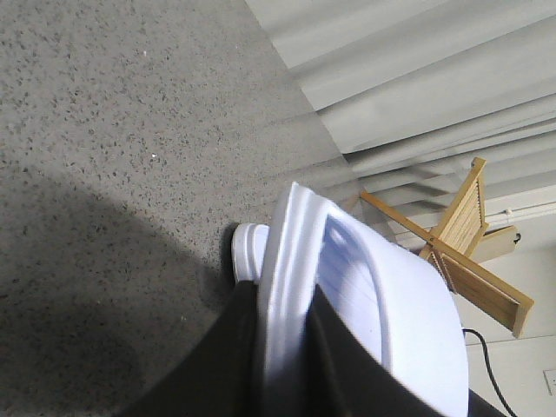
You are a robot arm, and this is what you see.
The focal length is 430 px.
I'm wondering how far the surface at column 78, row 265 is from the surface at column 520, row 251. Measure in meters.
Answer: 1.882 m
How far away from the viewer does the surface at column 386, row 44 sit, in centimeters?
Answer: 67.2 cm
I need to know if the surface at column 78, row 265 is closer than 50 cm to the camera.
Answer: yes
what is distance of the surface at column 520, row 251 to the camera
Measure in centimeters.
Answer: 174.5 cm
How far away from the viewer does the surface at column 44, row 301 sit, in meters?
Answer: 0.196 m
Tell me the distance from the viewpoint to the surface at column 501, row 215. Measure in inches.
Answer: 53.2 in
